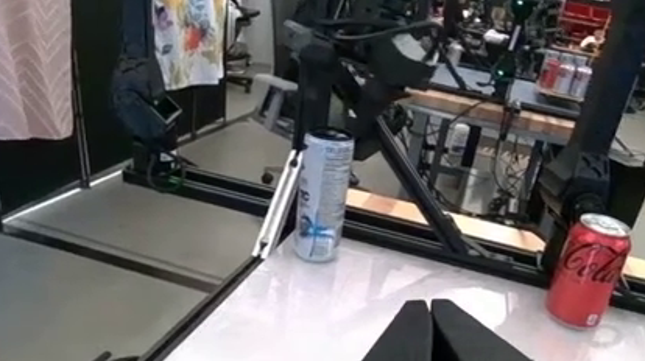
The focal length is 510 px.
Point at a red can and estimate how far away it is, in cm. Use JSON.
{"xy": [597, 245], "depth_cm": 54.9}
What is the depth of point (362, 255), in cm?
66.9
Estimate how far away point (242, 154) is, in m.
3.42
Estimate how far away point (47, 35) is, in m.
2.05
